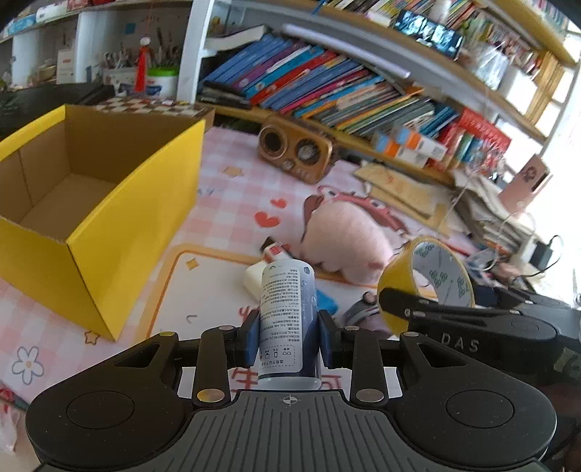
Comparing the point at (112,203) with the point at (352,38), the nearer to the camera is the point at (112,203).
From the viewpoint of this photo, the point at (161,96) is twenty-two inches away.
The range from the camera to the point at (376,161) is twenty-four inches.
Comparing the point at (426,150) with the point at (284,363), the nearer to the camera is the point at (284,363).
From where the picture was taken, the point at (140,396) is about two inches away.
